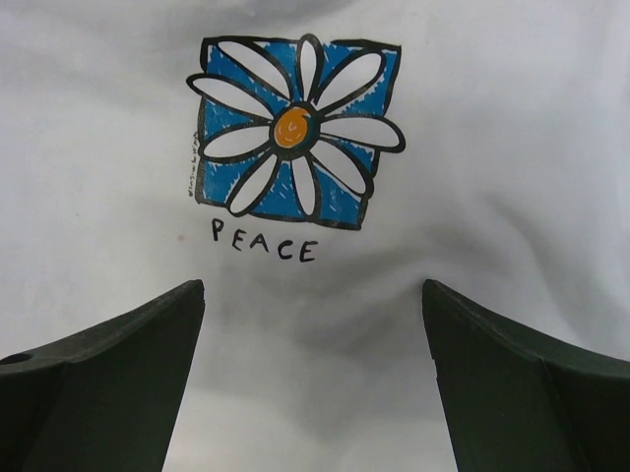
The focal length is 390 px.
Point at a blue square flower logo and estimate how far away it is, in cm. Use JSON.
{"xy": [296, 132], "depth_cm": 15.2}
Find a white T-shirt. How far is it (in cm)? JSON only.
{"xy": [484, 107], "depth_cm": 13.3}
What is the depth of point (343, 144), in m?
0.148
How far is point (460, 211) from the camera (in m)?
0.141
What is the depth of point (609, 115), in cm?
12.5
